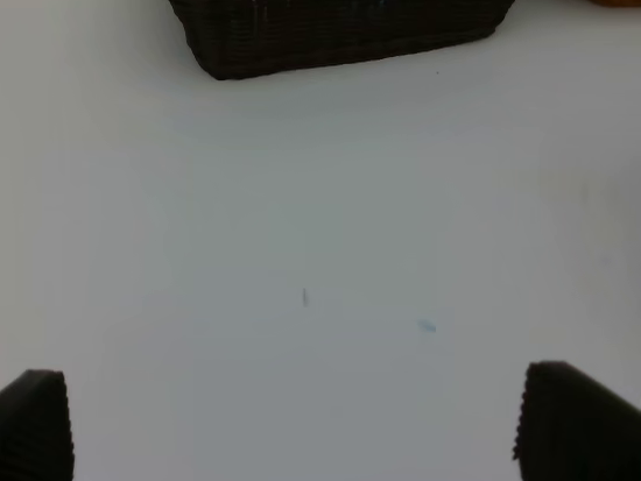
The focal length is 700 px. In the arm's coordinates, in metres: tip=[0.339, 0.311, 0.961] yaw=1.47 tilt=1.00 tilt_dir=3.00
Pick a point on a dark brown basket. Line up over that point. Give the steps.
Dark brown basket: pixel (363, 14)
Going straight down, the gripper lands: below the picture
Error right in the picture ≈ 0.068 m
Error up in the picture ≈ 0.328 m
Picture right, in the arm's axes = (cos(yaw), sin(yaw)) = (cos(1.47), sin(1.47)) = (0.101, 0.995)
Picture up, in the arm's axes = (-sin(yaw), cos(yaw)) = (-0.995, 0.101)
Move = error right × picture right + error up × picture up = 0.068 × (0.101, 0.995) + 0.328 × (-0.995, 0.101) = (-0.319, 0.101) m
Target = tip + move = (0.339, 0.311) + (-0.319, 0.101) = (0.020, 0.412) m
Length of the move = √((-0.319)² + 0.101²) = 0.335 m
Lined up to begin with (within 0.02 m)? 0.335 ≥ 0.02, so no
